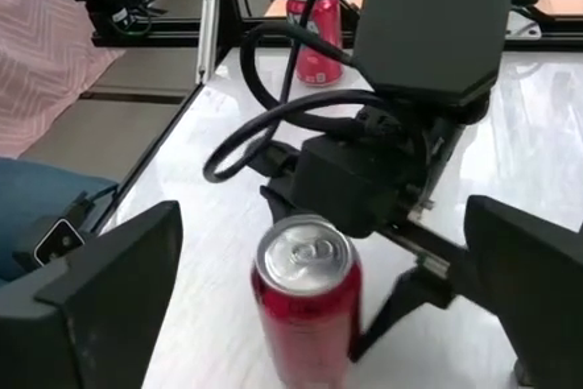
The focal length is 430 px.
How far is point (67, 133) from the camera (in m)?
2.104
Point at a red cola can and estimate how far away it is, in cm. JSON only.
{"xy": [307, 270], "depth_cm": 21.1}
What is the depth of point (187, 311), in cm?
36.7
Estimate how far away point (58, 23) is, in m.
2.257
